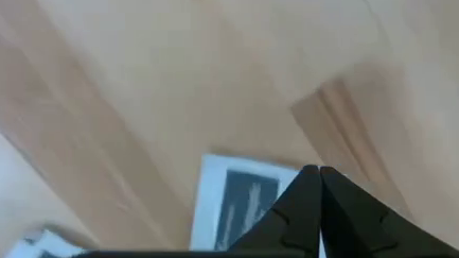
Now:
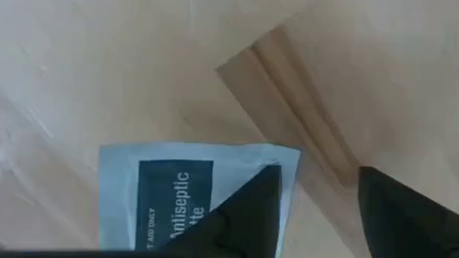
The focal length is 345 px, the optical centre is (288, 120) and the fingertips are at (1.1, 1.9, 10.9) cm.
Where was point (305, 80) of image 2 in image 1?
[356, 118]
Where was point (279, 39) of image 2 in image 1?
[338, 87]
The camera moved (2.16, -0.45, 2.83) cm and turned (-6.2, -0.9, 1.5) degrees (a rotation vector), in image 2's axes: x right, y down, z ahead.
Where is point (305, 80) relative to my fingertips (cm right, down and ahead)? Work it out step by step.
Same point in image 1: (356, 118)
Lens distortion: small
With the camera's turn undone = (356, 118) rotated by (6.2, 0.9, -1.5) degrees = (362, 79)
Disparity in x = 362 - 305 = 57 px
Pixels from centre = 362 - 288 = 74 px
Depth = (focal length * move right - pixels from centre * move ahead) / disparity = (345 * 2.16 - 74 * 2.83) / 57 = (745.2 - 209.42) / 57 = 535.78 / 57 = 9.4 cm
Right of the camera = (x - centre x) * depth / focal length = (305 - 288) * 9.4 / 345 = 0.5 cm
Down from the camera = (y - centre y) * depth / focal length = (80 - 120) * 9.4 / 345 = -1.1 cm
Offset = (right, down, depth) - fingertips = (0.5, -1.1, 9.4) - (1.1, 1.9, 10.9) = (-0.6, -3.0, -1.5) cm
Between the fingers? no
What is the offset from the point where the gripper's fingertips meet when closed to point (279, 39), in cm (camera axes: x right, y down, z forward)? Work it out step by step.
Same point in image 1: (338, 87)
Lens distortion: small
With the camera's turn undone = (338, 87) rotated by (6.2, 0.9, -1.5) degrees = (343, 47)
Disparity in x = 343 - 279 = 64 px
Pixels from centre = 343 - 288 = 55 px
Depth = (focal length * move right - pixels from centre * move ahead) / disparity = (345 * 2.16 - 55 * 2.83) / 64 = (745.2 - 155.65) / 64 = 589.55 / 64 = 9.2 cm
Right of the camera = (x - centre x) * depth / focal length = (279 - 288) * 9.2 / 345 = -0.2 cm
Down from the camera = (y - centre y) * depth / focal length = (39 - 120) * 9.2 / 345 = -2.2 cm
Offset = (right, down, depth) - fingertips = (-0.2, -2.2, 9.2) - (1.1, 1.9, 10.9) = (-1.3, -4.1, -1.7) cm
Between the fingers? no
